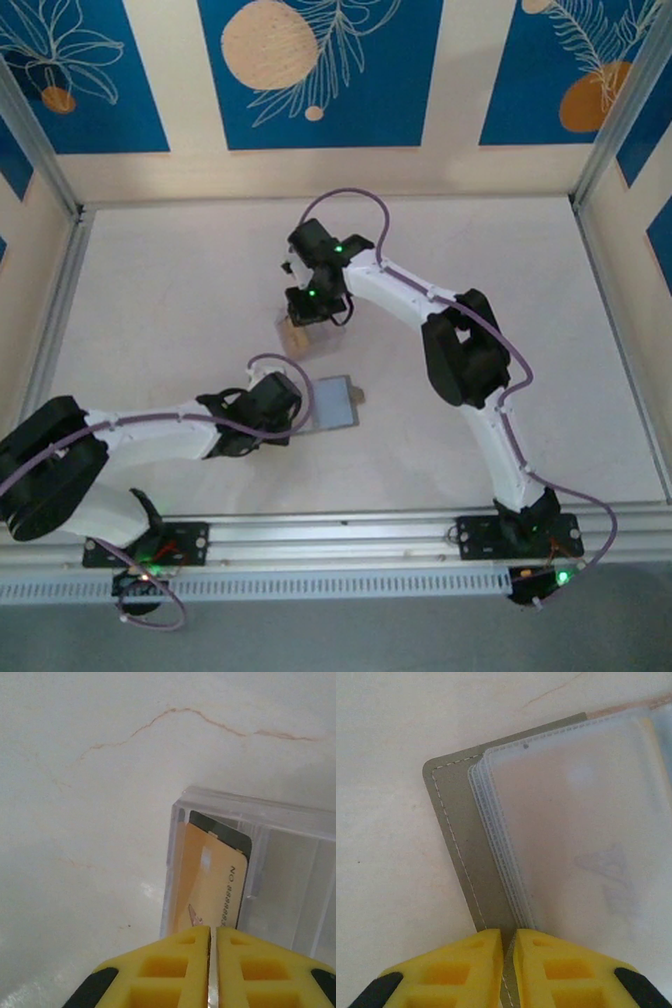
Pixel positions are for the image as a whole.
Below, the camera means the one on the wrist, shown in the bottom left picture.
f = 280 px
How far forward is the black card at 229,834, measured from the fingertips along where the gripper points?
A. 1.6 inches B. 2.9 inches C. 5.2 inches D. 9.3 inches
A
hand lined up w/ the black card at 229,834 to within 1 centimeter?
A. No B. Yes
A
